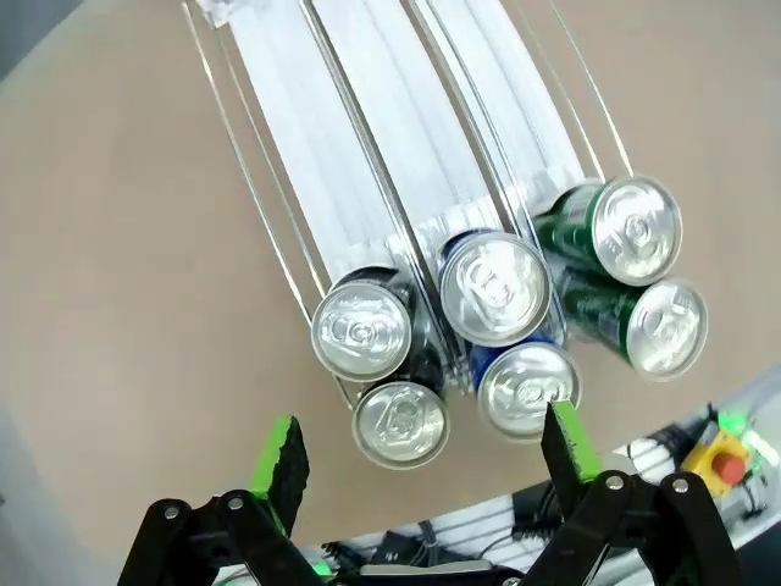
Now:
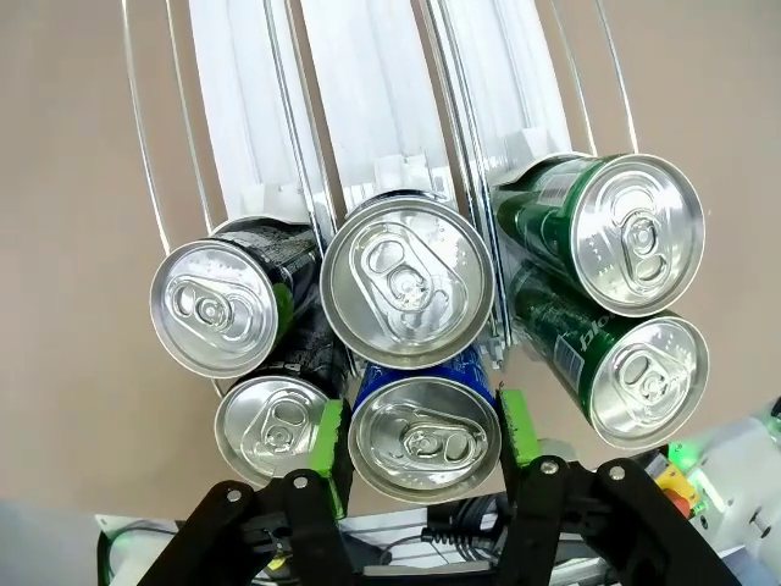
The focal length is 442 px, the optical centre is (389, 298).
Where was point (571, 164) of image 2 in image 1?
[585, 190]
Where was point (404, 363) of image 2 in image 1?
[504, 341]
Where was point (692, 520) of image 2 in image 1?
[754, 481]
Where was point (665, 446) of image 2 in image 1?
[714, 411]
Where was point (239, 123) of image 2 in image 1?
[326, 199]
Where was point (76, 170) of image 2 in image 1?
[180, 251]
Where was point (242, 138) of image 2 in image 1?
[330, 210]
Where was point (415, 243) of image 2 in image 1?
[497, 262]
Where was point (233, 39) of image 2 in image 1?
[307, 131]
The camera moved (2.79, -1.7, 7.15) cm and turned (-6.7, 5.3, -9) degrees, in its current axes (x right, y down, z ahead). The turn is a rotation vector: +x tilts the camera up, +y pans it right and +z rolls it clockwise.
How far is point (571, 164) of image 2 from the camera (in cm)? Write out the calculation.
In image 1: (585, 190)
Lens distortion: too large to triangulate
Depth ≈ 15.2 cm
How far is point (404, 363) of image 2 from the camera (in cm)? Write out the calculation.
In image 1: (504, 341)
Lens distortion: small
With the camera's turn undone = (504, 341) rotated by (6.7, -5.3, 9) degrees = (457, 303)
Shift in y = 303 - 363 = -60 px
Pixels from centre = 303 - 298 = 5 px
Depth = (focal length * move down - pixels from centre * move ahead) / shift = (442 * (-1.7) - 5 * 7.15) / (-60) = (-751.4 - 35.75) / (-60) = -787.15 / (-60) = 13.1 cm
